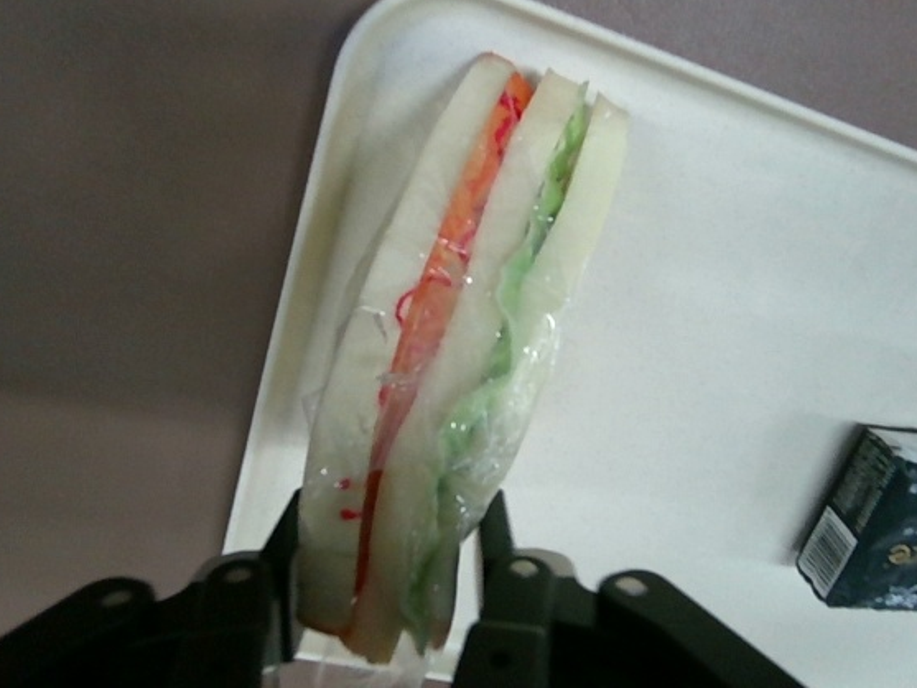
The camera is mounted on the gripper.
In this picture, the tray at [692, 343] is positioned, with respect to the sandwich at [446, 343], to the right.
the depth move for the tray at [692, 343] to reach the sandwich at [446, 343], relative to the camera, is closer
